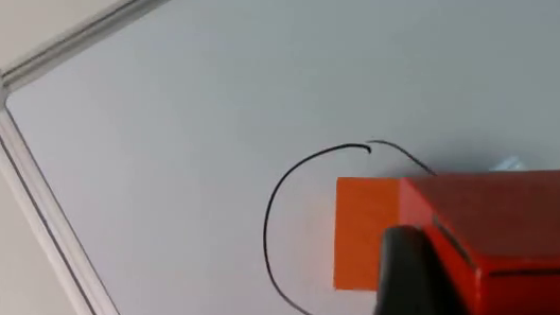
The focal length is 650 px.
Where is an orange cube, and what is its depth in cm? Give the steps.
Position in the image: (362, 235)
Edges: (364, 290), (367, 178)
Span in the image = √((367 - 364)² + (290 - 178)²) = 112 px
Real span ≈ 4.7 cm
Distance = focal length · real span / span in the image = 650 · 4.7 / 112 = 27.3 cm
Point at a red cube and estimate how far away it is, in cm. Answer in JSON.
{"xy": [542, 240], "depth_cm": 10.2}
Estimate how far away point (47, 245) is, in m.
0.34
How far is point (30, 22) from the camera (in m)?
0.40
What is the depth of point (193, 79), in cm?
37.7
